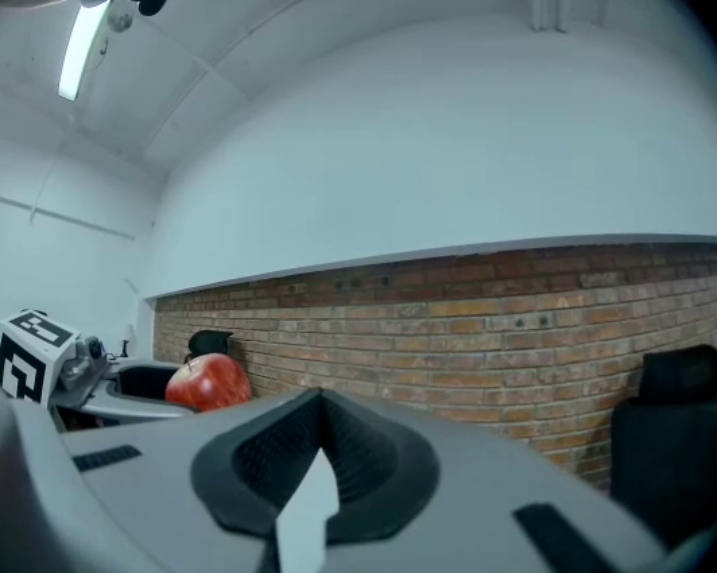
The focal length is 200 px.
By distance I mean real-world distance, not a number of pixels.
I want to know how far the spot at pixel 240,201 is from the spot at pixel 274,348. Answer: about 751 millimetres
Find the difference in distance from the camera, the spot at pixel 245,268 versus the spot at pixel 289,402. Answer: about 710 millimetres
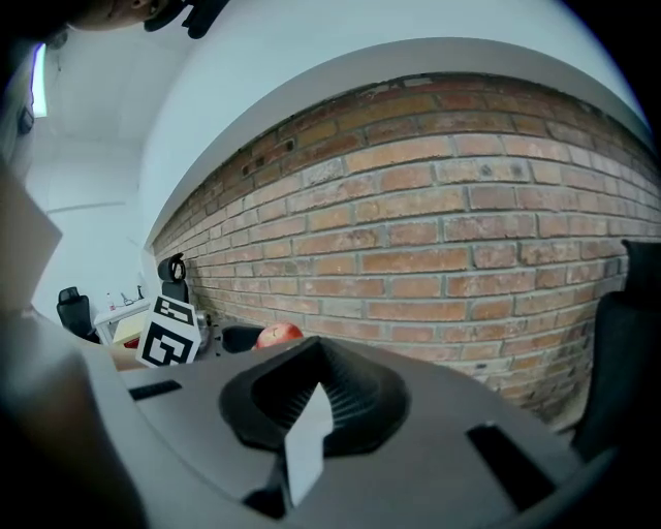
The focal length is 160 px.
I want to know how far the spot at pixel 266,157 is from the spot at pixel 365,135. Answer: about 287 millimetres
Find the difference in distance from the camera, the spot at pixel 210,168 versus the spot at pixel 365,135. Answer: about 138 millimetres
